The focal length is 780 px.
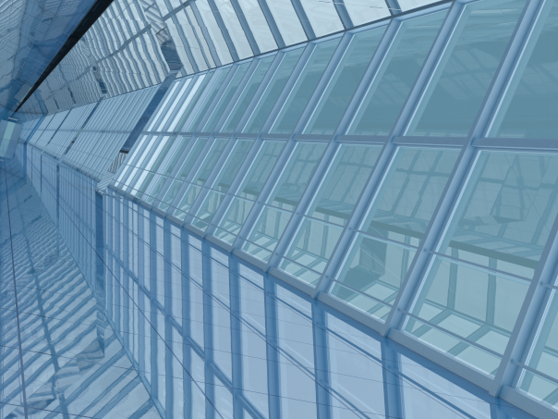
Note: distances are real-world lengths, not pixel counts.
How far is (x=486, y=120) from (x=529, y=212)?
35.3 metres

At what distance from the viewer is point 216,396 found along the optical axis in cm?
488

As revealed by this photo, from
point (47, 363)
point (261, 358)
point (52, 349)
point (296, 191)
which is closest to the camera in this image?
point (47, 363)

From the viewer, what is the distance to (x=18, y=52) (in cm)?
2758

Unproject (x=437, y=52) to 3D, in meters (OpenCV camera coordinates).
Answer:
(2.32, -2.21, 11.37)

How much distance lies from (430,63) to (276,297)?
3.95 meters

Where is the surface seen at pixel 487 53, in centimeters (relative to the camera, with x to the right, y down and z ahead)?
(1116, -803, 4166)

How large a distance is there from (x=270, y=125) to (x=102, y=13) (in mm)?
4420

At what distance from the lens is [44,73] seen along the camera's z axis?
108 feet

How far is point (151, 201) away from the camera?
3788 centimetres

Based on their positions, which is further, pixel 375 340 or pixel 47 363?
pixel 375 340

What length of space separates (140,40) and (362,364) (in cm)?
1295

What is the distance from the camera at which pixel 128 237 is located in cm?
1280

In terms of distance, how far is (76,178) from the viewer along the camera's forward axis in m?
30.4

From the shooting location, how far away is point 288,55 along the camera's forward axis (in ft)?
119

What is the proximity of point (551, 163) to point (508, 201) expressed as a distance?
4.16 m

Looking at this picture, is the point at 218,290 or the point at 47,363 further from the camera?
the point at 218,290

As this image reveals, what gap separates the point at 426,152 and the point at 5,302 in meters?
33.3

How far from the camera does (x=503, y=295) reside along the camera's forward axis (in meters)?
42.2

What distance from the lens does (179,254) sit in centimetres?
1213

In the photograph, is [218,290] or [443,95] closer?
[218,290]

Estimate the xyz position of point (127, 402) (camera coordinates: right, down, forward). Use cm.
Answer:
(-74, 89, 430)

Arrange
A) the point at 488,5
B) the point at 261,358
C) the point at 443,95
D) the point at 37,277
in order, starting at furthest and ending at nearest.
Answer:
the point at 488,5, the point at 443,95, the point at 37,277, the point at 261,358
